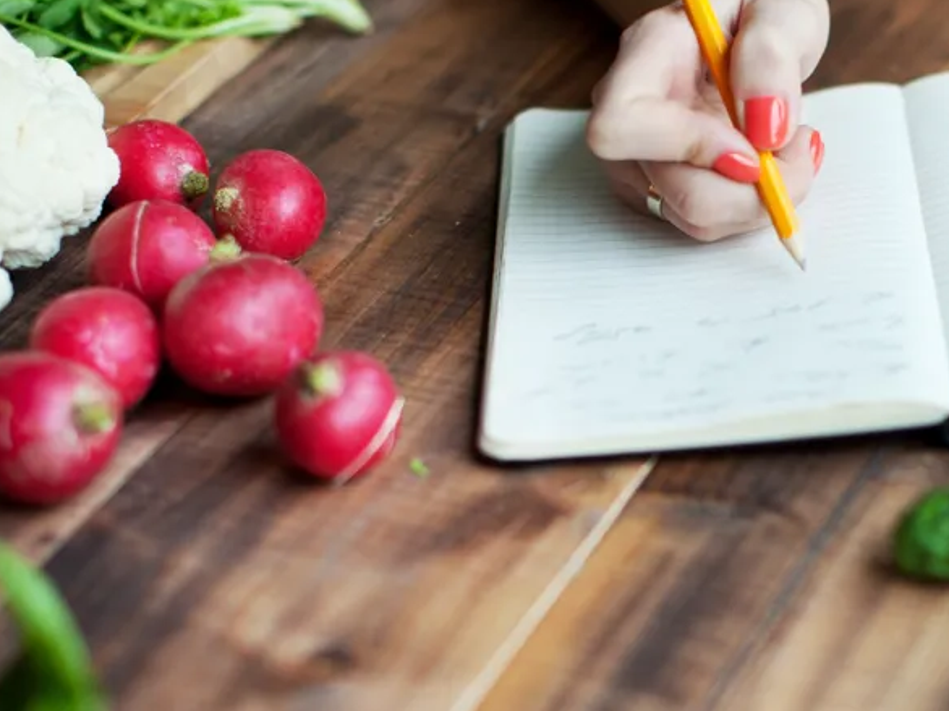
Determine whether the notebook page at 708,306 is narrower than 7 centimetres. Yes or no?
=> no
